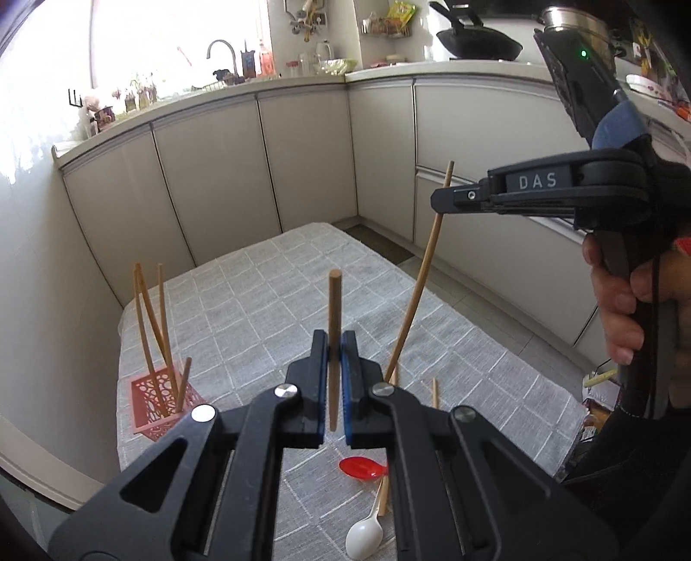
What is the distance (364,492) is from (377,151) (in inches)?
42.15

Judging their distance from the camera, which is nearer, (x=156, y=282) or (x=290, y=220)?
(x=156, y=282)

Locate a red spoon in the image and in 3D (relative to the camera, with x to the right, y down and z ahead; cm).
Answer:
[361,468], at (3.1, 21.1, 23.0)

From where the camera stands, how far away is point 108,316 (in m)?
0.702

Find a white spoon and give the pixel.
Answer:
(364, 535)

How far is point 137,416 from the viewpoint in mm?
192

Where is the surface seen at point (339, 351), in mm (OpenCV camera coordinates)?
(3, 31, 101)

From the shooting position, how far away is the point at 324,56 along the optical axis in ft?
3.730

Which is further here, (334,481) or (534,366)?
(534,366)

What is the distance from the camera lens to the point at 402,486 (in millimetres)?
41

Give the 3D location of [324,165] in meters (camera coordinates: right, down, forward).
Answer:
(-0.034, -0.454, 1.084)

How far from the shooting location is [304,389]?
0.240 ft

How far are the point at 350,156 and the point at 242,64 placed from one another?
83.4cm

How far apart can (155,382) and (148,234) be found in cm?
78.3

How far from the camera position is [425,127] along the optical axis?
74.5 centimetres

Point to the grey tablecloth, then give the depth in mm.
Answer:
(268, 302), 497 mm

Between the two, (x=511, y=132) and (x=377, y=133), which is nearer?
(x=511, y=132)

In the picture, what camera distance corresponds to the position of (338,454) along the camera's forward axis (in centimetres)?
26.3

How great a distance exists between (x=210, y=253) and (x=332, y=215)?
573 millimetres

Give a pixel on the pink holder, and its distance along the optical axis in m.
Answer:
(161,399), 0.231 m

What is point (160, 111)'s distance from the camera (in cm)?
62.5
